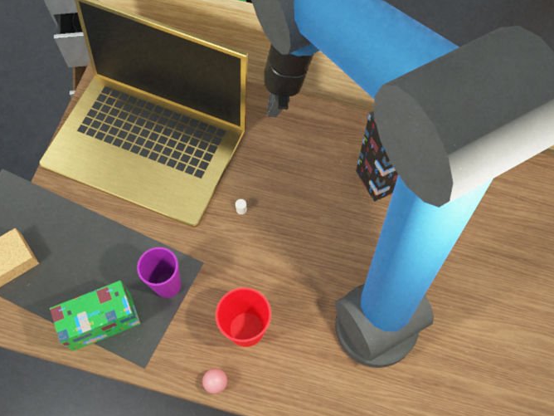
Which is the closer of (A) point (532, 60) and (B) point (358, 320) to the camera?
(A) point (532, 60)

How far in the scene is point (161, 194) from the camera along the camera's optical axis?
121.9 cm

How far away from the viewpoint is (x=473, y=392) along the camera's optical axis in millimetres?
1084

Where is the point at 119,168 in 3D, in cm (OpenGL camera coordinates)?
(-29.4, 7.3, -124.1)

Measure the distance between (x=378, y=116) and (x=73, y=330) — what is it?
27.72 inches

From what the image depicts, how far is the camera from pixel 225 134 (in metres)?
1.270

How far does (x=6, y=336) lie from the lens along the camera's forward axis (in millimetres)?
1128

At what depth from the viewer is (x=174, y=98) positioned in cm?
127.8

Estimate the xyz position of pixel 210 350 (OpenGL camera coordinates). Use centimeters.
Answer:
(-11.3, -24.2, -111.6)

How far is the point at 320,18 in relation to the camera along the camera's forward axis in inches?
27.60

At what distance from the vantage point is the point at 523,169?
1.250m

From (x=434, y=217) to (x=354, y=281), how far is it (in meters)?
0.560

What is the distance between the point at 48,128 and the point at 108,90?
3.657 feet

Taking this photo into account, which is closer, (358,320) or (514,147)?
(514,147)

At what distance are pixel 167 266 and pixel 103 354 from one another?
0.182m

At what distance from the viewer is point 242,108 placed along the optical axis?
121.9 cm

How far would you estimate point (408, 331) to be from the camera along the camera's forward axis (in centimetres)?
100.5

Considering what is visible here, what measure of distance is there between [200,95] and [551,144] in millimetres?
822

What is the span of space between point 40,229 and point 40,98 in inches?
51.59

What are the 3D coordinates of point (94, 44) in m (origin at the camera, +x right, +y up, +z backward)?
(-0.342, 0.306, -1.243)
